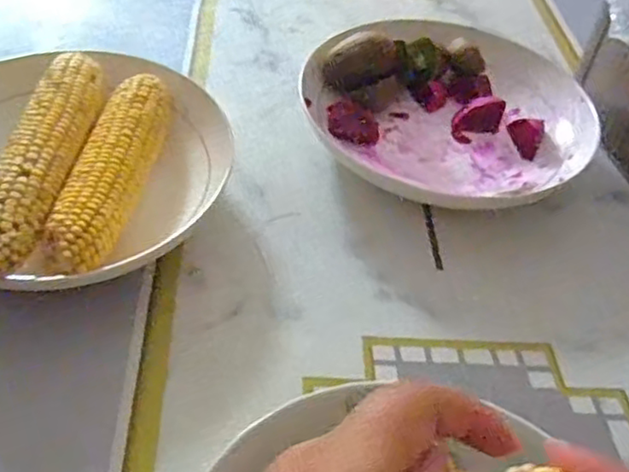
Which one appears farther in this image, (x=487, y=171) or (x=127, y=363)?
(x=487, y=171)

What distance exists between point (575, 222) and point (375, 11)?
0.949ft

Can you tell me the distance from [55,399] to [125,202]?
0.112 m

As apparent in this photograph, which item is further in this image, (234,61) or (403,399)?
(234,61)

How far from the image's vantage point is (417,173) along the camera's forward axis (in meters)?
0.464

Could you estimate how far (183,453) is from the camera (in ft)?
1.055

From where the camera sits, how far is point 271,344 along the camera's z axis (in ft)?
1.222

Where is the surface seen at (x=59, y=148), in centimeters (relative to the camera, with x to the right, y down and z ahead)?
(-14.9, -5.1, 37.6)

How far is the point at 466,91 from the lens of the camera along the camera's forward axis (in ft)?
1.696

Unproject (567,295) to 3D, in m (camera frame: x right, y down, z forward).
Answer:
(0.154, 0.036, 0.417)

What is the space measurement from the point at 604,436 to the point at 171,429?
21.9 centimetres

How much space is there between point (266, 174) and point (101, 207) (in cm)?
13.8

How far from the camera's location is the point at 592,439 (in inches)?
13.72

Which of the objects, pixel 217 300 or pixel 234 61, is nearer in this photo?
pixel 217 300

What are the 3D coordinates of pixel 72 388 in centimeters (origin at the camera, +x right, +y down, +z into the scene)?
(-12.4, 7.8, 33.6)

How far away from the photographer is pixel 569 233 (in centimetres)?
45.3

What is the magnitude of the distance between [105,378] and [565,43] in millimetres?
507

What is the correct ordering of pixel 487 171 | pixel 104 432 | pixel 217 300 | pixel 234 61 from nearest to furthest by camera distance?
pixel 104 432 < pixel 217 300 < pixel 487 171 < pixel 234 61

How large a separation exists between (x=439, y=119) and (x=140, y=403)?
0.301 m

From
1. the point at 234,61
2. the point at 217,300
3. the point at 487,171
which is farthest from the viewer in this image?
the point at 234,61

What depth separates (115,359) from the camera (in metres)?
0.350

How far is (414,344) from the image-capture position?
0.378m

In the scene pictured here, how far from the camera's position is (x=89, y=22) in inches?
22.33
